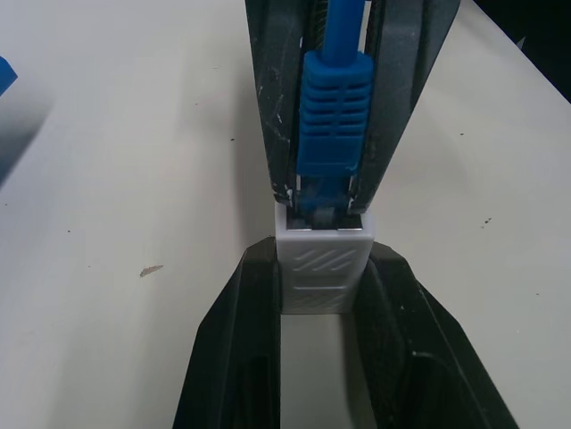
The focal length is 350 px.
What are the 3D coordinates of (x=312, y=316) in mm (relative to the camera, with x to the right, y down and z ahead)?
(7, 27, 93)

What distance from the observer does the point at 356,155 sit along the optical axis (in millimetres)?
63

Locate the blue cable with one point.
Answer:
(332, 116)

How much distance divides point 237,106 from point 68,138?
72mm

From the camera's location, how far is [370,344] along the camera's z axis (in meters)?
0.075

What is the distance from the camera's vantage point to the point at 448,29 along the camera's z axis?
0.199 ft

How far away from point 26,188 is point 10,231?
0.065ft

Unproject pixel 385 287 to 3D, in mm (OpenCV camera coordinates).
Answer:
(20, 14, 70)

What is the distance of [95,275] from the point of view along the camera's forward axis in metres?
0.104

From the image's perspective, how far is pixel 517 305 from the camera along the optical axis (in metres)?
0.097

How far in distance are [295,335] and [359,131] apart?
0.055 m

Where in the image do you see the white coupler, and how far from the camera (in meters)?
[322, 268], 0.079 meters

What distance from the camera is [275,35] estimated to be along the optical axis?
5.9 cm

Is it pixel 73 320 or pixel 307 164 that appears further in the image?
pixel 73 320

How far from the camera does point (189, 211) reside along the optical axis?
11.8 centimetres

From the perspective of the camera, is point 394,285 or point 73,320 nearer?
point 394,285

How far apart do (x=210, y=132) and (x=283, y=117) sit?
9.0 centimetres

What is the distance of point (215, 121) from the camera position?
0.494 feet

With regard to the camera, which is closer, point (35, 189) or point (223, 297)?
point (223, 297)
